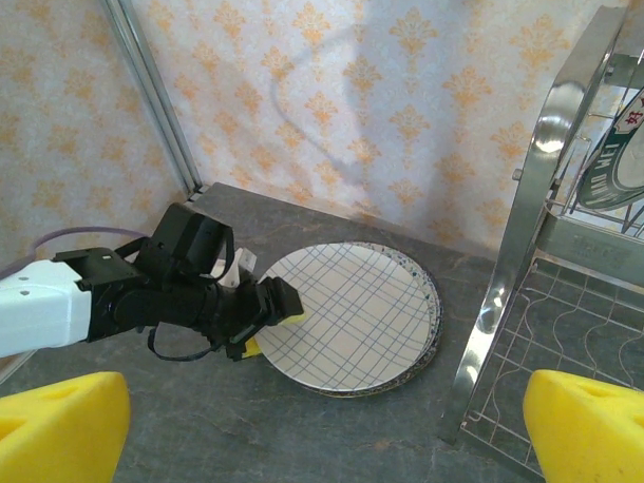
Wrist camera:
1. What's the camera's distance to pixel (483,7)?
44.0 cm.
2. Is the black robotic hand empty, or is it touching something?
The black robotic hand is touching the white item with grid lines.
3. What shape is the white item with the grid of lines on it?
Round
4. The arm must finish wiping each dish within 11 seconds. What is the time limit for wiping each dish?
Each dish must be wiped within 11 seconds.
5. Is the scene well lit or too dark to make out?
Well lit
